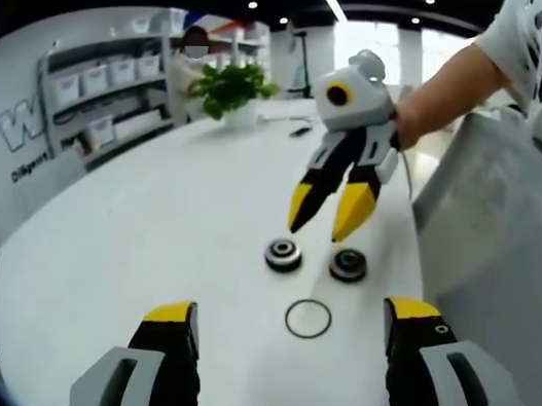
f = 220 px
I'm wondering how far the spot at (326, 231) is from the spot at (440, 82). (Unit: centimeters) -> 27.8 centimeters.
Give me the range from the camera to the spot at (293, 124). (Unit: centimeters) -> 87.0 centimeters.
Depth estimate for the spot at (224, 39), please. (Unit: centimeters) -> 267.9 centimeters.
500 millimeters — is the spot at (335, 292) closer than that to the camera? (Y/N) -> Y.
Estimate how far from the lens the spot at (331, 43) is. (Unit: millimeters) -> 3664 millimeters.
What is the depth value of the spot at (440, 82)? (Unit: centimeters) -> 20.2 centimeters.
